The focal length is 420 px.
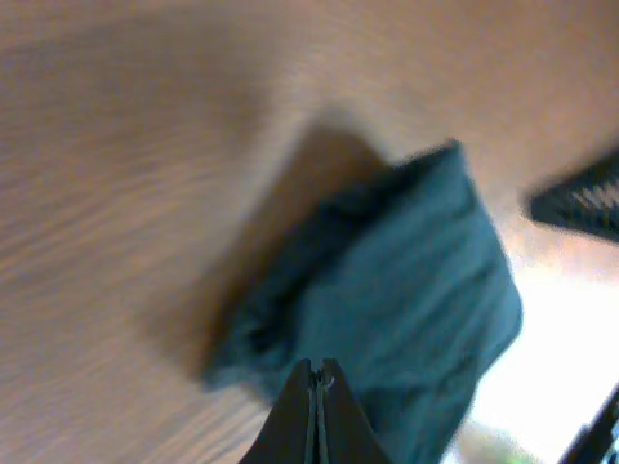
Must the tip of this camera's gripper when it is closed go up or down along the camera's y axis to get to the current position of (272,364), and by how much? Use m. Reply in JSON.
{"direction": "down", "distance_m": 0.047}

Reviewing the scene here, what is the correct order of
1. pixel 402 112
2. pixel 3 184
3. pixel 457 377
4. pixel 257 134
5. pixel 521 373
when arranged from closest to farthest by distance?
1. pixel 3 184
2. pixel 257 134
3. pixel 457 377
4. pixel 402 112
5. pixel 521 373

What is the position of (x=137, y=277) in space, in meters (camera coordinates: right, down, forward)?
(-0.100, 0.027, 0.247)

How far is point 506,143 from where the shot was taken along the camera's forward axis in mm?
412

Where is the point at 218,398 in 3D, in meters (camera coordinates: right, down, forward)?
(-0.059, 0.108, 0.272)

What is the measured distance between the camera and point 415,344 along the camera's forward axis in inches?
11.72

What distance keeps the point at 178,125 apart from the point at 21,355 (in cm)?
15.2

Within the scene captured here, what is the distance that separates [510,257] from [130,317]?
352mm

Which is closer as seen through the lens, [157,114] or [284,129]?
[157,114]

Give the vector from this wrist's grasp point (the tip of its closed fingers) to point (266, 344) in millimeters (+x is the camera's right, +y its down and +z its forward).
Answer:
(-28, 35, 160)

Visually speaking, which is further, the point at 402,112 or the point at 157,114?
the point at 402,112

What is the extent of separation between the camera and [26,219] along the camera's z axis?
0.723 feet

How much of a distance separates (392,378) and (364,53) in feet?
0.799

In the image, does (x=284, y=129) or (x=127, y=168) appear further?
(x=284, y=129)

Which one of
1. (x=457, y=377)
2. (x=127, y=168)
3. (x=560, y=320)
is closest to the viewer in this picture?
(x=127, y=168)

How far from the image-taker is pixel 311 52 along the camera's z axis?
0.988 feet

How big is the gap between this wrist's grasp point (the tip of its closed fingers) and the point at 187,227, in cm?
18.6

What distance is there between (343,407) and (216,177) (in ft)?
0.720

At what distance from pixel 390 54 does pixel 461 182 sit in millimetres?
121

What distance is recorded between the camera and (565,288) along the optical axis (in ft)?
1.538

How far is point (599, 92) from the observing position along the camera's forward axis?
49.8 cm

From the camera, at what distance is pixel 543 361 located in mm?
450

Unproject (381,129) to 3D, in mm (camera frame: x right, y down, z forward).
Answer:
(57, -82, 333)

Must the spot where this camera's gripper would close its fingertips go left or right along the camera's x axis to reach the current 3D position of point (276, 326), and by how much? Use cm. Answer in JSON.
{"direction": "left", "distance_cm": 2.2}

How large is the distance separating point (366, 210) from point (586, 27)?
1.337 ft

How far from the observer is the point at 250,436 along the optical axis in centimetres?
28.3

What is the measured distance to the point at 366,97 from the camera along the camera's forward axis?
32.6 cm
